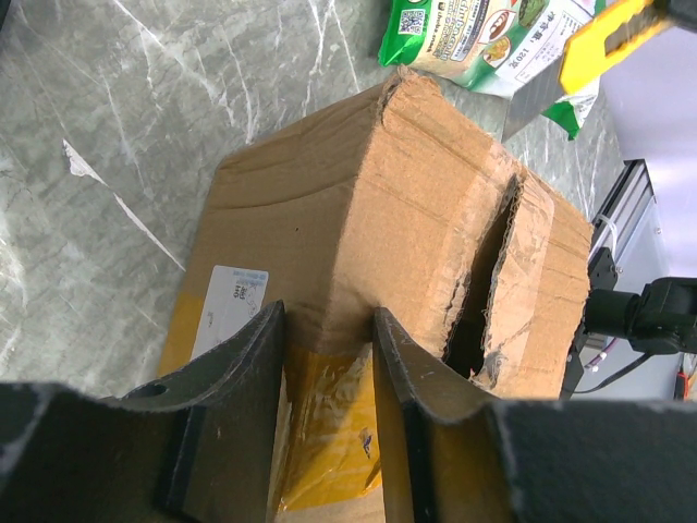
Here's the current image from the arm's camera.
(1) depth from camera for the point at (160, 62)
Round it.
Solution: roughly 26 cm
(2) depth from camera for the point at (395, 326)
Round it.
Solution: roughly 12 cm
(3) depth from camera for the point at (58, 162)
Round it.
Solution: roughly 23 cm
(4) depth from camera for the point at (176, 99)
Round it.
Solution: roughly 27 cm
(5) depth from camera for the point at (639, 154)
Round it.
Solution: roughly 69 cm
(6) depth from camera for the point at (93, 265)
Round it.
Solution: roughly 25 cm
